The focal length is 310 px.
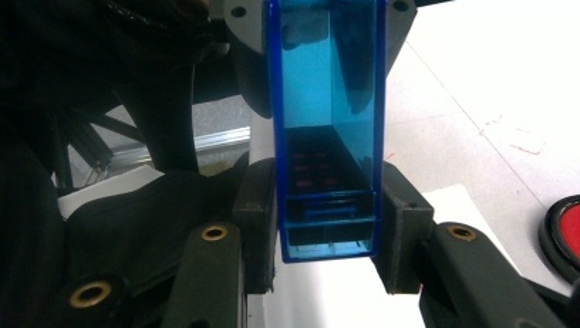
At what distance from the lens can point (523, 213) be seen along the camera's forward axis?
200 millimetres

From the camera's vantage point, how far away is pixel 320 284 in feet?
0.62

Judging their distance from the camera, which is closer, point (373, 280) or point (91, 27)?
point (373, 280)

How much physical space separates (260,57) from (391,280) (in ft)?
0.30

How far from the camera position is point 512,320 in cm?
4.6

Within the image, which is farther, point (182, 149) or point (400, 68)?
point (182, 149)

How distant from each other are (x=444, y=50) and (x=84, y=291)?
402mm

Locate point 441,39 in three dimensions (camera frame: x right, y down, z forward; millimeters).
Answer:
(184, -152, 374)

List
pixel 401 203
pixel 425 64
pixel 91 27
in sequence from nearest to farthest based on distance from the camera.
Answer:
pixel 401 203, pixel 91 27, pixel 425 64

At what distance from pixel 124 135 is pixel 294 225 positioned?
145.0cm

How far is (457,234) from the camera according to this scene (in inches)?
2.71

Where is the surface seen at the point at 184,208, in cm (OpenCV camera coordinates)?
(-9.9, 4.1, 28.8)

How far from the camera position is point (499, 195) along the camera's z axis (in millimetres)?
213

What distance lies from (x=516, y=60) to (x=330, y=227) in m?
0.35

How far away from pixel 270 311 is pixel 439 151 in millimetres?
179

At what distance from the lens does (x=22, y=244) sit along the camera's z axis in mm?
221

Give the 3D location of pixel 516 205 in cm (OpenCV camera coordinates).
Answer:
(15.2, 2.8, 20.5)

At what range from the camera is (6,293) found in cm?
19.9

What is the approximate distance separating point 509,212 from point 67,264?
320 mm

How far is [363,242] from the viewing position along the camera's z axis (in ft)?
0.26

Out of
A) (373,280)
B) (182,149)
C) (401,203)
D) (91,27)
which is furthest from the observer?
(182,149)

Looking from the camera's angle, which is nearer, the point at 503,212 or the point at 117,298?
the point at 117,298

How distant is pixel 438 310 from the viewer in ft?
0.20
